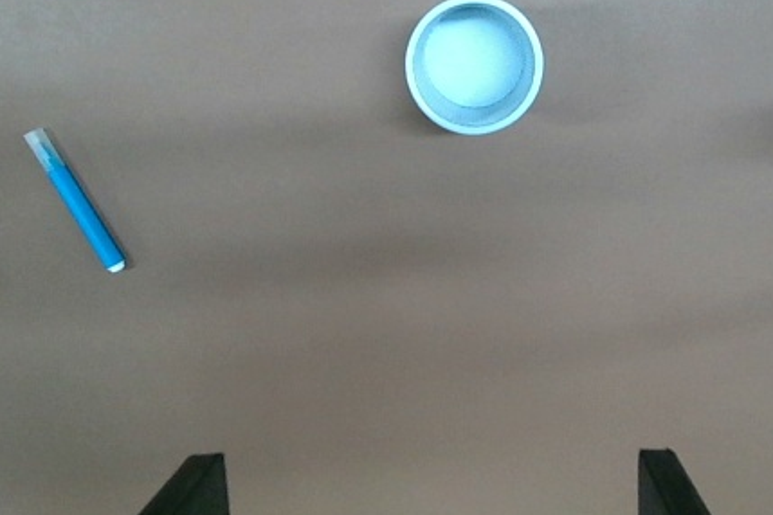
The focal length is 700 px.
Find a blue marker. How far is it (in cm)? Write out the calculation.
Pixel: (36, 139)
Edges: (33, 131), (119, 270)
Span in pixels = √((119 − 33)² + (270 − 131)²) = 163 px
Physical span ≈ 13.2 cm
Depth = focal length × physical span / span in pixels = 700 × 13.2 / 163 = 56.7 cm
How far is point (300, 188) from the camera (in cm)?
57.7
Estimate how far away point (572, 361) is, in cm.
61.4
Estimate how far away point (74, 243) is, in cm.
59.5
